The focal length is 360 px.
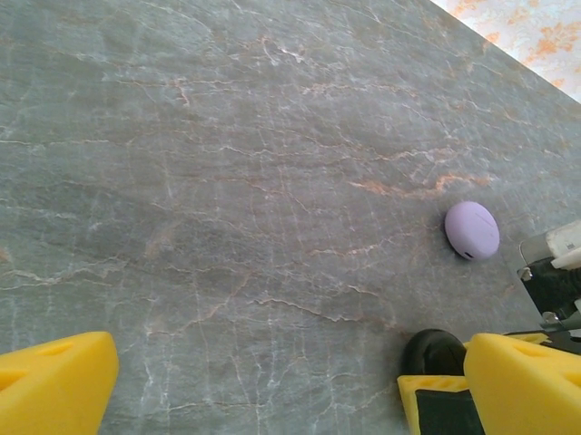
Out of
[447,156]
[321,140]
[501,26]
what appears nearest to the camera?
[321,140]

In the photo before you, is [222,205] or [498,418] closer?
[498,418]

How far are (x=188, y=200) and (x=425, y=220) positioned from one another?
0.188 m

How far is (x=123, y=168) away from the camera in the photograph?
196mm

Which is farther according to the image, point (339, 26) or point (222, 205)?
point (339, 26)

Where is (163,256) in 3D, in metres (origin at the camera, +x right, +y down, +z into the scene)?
(-0.065, 0.020, 0.189)

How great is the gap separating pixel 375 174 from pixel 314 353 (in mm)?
147

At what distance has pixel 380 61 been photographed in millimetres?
343

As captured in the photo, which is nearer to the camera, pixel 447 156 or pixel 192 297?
pixel 192 297

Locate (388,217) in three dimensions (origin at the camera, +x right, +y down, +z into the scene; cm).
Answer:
(7.8, -0.1, 27.2)

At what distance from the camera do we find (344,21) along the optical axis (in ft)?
1.122

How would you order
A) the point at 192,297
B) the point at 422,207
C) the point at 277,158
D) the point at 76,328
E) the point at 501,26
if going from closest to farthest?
the point at 76,328, the point at 192,297, the point at 277,158, the point at 422,207, the point at 501,26

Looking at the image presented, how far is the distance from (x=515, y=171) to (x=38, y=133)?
42.3 cm

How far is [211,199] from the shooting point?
8.37 inches

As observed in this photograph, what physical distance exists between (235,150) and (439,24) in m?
0.351

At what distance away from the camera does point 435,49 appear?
1.314 ft

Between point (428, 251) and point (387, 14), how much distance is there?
268mm

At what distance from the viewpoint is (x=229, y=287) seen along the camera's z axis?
19.8cm

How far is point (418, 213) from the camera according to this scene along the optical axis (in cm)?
28.8

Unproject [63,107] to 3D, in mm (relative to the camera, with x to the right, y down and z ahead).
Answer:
(-122, -61, 194)

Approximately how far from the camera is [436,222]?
293mm

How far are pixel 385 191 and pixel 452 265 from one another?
0.080 metres

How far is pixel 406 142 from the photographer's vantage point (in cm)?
31.4
